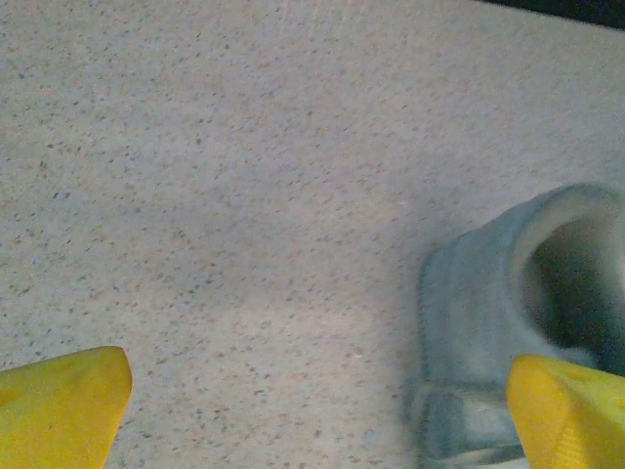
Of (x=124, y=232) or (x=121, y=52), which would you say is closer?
(x=124, y=232)

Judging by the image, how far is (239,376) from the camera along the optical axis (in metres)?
0.226

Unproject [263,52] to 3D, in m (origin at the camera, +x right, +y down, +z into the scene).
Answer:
(-0.044, -0.163, 0.339)

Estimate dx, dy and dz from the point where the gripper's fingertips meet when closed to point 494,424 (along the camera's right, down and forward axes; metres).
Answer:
(0.091, 0.062, 0.097)

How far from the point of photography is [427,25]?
40.6cm

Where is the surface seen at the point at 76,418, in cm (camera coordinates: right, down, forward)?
(-4.8, 3.8, 7.6)

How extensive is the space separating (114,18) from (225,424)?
33.2 centimetres

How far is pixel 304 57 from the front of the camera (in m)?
0.347

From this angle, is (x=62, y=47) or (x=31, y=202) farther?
(x=62, y=47)

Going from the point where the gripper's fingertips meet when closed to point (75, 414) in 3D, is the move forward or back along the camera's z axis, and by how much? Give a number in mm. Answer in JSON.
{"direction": "back", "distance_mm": 17}

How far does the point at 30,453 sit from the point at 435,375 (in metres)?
0.220

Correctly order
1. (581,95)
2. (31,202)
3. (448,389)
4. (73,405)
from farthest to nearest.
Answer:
(581,95) > (31,202) > (448,389) > (73,405)

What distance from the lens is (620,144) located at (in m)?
0.392

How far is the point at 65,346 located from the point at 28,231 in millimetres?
78

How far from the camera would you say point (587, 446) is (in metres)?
0.068

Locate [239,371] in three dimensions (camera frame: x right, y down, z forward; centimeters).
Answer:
(-4.4, 8.3, 22.7)

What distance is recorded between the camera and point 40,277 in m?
0.225

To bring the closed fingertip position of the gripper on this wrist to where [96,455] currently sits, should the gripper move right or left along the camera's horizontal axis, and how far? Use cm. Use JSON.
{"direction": "left", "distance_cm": 4.9}

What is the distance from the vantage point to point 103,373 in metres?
0.085

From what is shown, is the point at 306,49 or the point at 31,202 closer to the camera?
the point at 31,202

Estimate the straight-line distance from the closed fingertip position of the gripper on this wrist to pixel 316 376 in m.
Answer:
0.152

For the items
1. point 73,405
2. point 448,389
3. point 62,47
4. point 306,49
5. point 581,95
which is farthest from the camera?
point 581,95

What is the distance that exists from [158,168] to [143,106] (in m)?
0.057

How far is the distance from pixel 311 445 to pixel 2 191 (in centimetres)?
24.9

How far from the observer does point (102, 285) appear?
0.756ft

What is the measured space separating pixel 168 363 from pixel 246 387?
0.156 ft

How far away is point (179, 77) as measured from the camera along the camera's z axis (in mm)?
308
